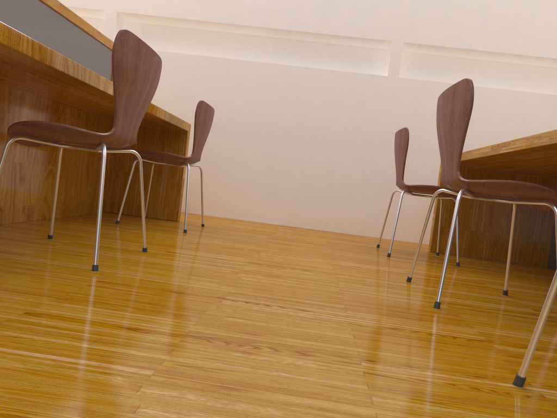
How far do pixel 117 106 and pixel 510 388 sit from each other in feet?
4.01

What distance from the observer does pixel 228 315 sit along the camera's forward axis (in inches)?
42.2

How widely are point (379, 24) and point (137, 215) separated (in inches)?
87.8

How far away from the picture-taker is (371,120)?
3.62 meters

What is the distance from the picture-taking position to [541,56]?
3519 mm

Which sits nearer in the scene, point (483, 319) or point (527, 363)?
point (527, 363)

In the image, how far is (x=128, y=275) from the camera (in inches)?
52.9

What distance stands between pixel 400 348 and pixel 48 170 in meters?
1.91

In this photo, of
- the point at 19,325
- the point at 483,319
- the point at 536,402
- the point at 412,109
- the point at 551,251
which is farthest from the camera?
the point at 412,109

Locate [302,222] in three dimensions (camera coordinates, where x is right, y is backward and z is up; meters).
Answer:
(0.18, -3.69, -0.11)

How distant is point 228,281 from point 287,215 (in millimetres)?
2268

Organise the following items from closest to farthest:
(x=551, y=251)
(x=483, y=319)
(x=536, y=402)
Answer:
1. (x=536, y=402)
2. (x=483, y=319)
3. (x=551, y=251)

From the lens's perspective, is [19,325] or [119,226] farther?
[119,226]

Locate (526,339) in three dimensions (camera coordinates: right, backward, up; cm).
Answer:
(62, -120, -32)

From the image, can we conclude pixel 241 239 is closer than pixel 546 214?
Yes

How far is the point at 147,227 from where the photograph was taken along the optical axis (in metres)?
2.48

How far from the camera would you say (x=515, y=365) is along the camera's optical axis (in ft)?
3.21

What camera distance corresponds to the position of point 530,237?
301 centimetres

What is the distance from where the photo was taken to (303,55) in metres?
3.85

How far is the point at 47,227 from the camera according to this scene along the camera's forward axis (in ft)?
6.71

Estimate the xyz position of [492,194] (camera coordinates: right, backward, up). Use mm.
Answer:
(668, -1506, 45)

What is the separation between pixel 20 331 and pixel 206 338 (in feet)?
1.04

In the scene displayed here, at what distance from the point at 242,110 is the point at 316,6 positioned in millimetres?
951
